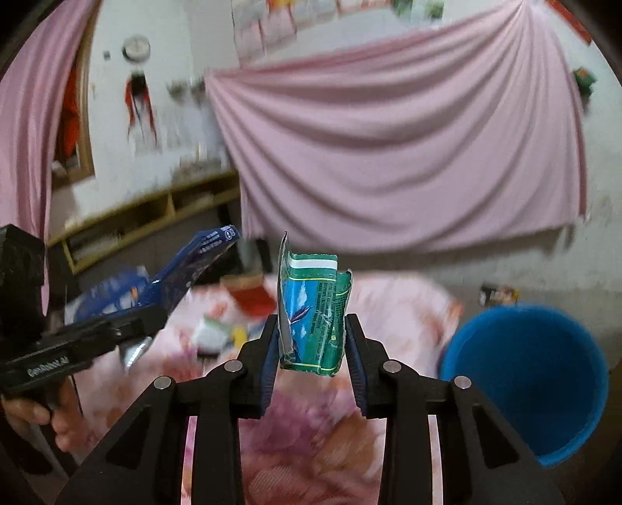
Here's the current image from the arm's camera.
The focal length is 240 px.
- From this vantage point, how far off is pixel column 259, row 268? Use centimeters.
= 164.9
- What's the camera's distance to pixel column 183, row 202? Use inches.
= 41.5
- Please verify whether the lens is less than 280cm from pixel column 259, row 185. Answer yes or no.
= Yes
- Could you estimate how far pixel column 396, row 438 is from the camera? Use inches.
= 1.8
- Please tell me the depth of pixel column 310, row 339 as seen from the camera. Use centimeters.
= 10.1
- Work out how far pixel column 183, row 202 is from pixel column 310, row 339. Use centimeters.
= 118.1
